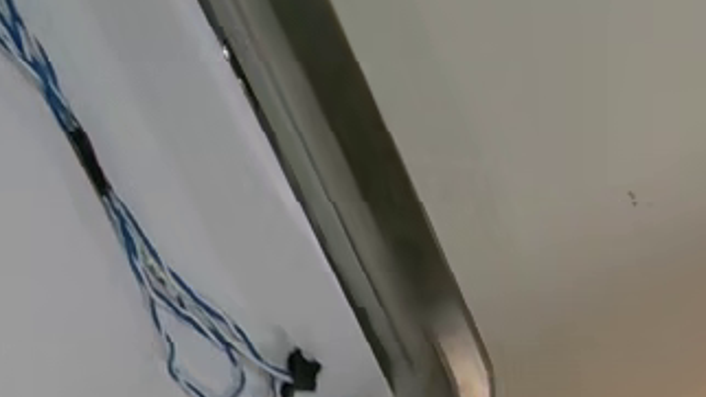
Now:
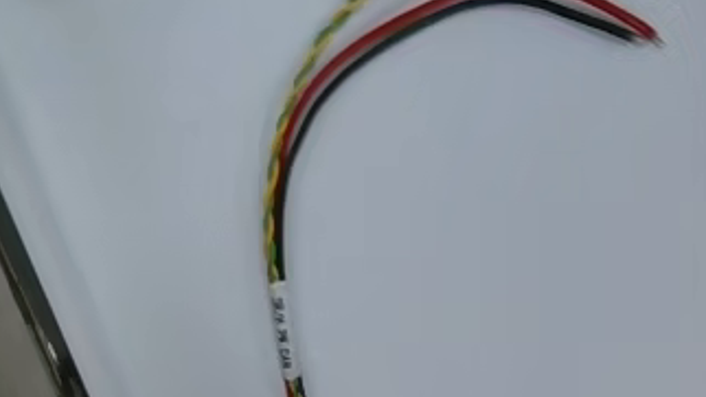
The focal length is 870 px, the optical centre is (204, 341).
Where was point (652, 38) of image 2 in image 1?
out of view
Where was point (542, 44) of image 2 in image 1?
out of view
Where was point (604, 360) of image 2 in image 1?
out of view
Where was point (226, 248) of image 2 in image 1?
out of view
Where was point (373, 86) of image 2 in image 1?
out of view
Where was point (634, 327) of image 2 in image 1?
out of view
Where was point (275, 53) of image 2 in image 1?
out of view
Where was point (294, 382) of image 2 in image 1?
out of view
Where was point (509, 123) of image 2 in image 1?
out of view
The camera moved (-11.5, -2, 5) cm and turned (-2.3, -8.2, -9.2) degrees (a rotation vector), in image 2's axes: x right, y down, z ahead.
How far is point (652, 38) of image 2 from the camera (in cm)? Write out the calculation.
Match in image 1: out of view, so can't triangulate
Estimated depth: about 17.3 cm
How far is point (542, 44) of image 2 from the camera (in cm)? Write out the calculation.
Match in image 1: out of view, so can't triangulate
Estimated depth: about 17.6 cm
